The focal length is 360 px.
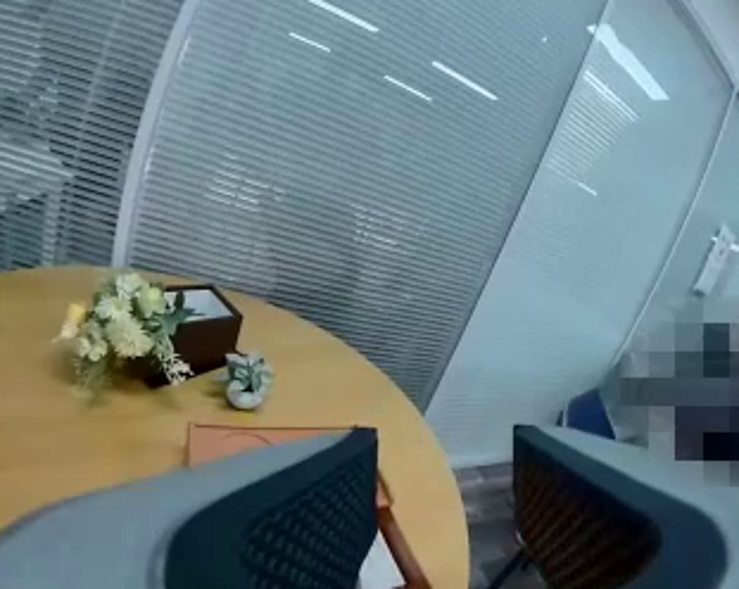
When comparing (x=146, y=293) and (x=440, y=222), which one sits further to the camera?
(x=440, y=222)

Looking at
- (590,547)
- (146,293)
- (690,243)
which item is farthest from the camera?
(690,243)

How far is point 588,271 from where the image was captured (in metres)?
1.335

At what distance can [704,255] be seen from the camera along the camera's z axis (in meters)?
1.590

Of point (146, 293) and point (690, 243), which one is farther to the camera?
point (690, 243)

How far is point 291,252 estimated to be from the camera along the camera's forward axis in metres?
1.012

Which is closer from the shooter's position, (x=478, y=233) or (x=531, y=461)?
(x=531, y=461)

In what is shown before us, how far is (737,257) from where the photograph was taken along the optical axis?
5.883 feet

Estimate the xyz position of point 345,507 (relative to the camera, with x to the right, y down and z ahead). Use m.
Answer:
(-0.010, 0.066, 0.107)

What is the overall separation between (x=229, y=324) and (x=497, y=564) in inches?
52.38

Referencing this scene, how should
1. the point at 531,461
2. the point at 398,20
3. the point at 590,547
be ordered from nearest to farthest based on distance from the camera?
the point at 590,547
the point at 531,461
the point at 398,20

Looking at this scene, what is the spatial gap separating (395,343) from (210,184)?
2.464 ft

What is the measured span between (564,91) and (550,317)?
2.968ft

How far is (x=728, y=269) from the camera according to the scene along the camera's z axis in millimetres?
1791

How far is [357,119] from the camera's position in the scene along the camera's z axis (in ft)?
2.916

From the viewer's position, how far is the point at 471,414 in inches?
59.55

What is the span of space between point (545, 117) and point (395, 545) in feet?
3.941

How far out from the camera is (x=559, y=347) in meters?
1.486

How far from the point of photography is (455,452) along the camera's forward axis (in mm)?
1605

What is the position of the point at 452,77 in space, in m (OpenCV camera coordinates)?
(0.212, -0.613, 0.880)

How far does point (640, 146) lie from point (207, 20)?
157.3cm

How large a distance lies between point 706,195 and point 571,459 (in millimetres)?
2277

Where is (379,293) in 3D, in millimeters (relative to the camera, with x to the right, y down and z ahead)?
(28, -3, 1136)
